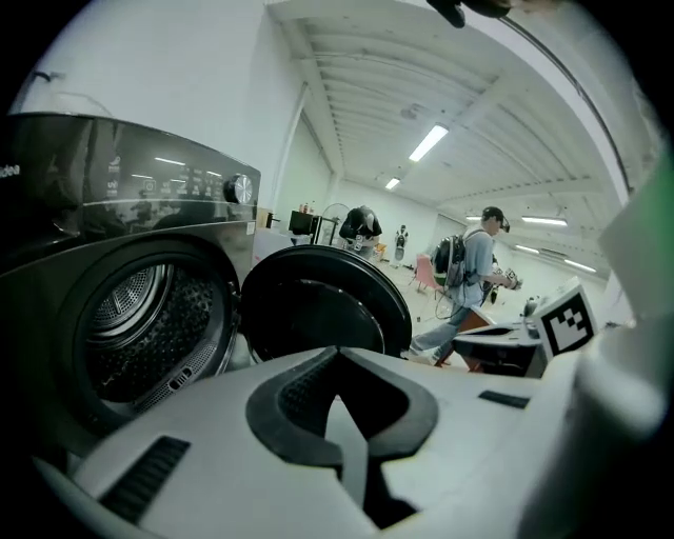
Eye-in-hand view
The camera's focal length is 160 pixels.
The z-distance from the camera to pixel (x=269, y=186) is 5.4 ft.
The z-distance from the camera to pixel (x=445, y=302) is 11.2 ft.
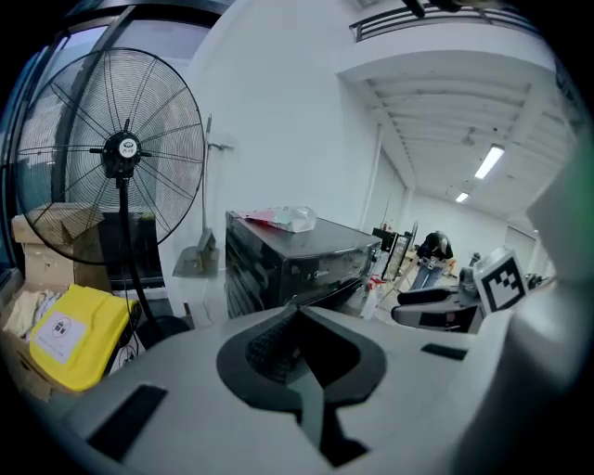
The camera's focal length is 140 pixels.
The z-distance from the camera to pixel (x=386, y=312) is 5.6 ft.
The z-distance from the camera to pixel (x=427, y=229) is 13.9 ft.
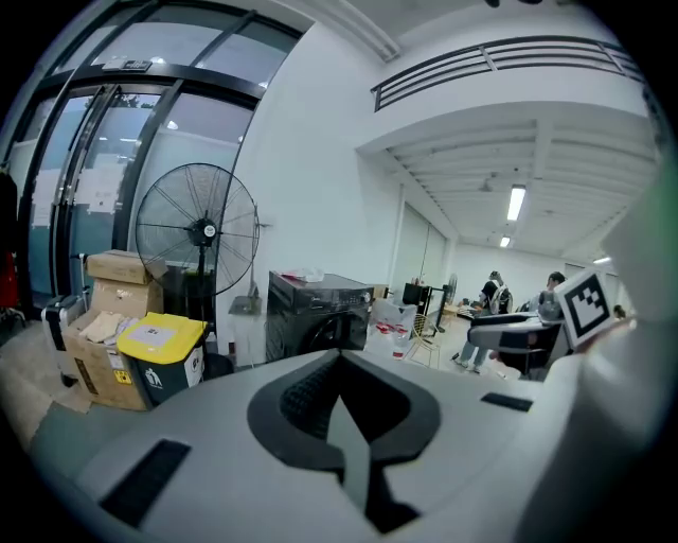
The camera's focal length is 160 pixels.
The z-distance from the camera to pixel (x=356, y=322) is 3.4 ft.
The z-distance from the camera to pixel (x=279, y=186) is 4.2 ft.
